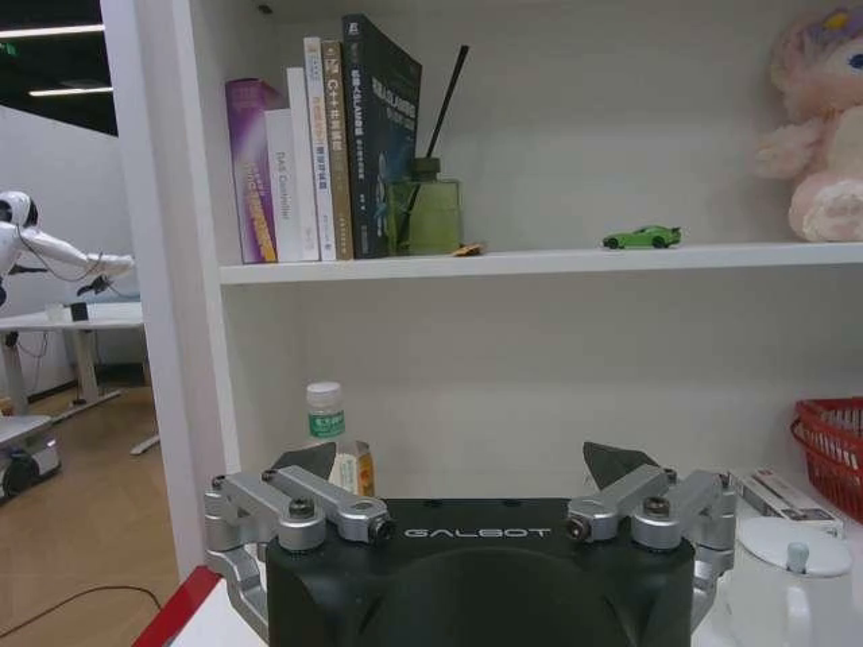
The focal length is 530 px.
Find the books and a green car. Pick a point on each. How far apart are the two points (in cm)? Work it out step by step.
Books: at (321, 135), depth ≈ 58.2 cm
Green car: at (643, 239), depth ≈ 57.6 cm
Offset in the image plane ≈ 37.0 cm
Depth offset = 58.2 − 57.6 = 0.6 cm
Distance = √(offset in the image plane² + depth offset²) = √(37.0² + 0.6²) = 37.0 cm
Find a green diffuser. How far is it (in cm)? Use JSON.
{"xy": [425, 208], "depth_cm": 64.5}
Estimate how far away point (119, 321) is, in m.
2.857
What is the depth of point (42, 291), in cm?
380.4
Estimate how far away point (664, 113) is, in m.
0.716
